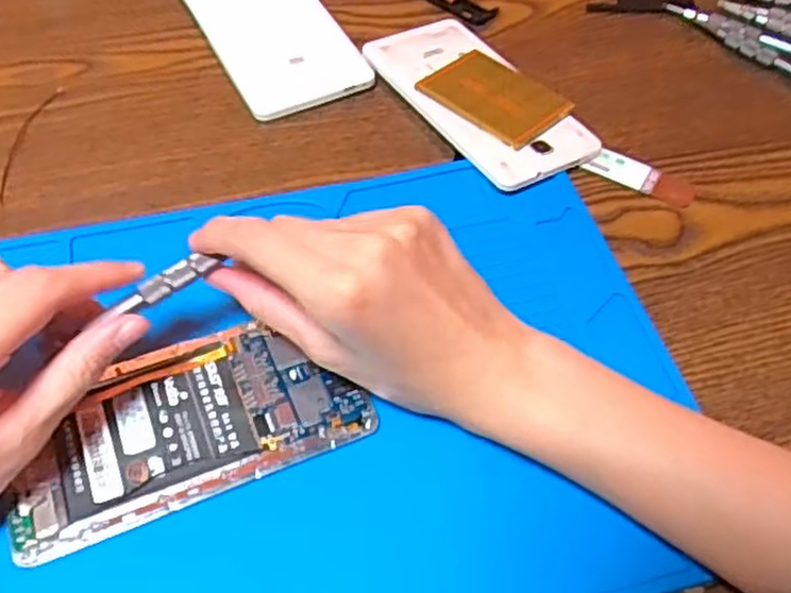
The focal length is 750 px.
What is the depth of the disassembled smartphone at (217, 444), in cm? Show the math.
Edge pixels: (9, 535), (367, 392)
Real size parallel to the image plane ≈ 15.5 cm
Size in pixels = √((367 - 9)² + (535 - 392)²) = 386 px
Distance = focal length × real size / size in pixels = 750 × 15.5 / 386 = 30.1 cm
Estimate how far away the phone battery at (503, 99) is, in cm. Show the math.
Edge pixels: (415, 86), (572, 107)
Real size parallel to the image plane ≈ 9.0 cm
Size in pixels = √((572 - 415)² + (107 - 86)²) = 158 px
Distance = focal length × real size / size in pixels = 750 × 9.0 / 158 = 42.7 cm
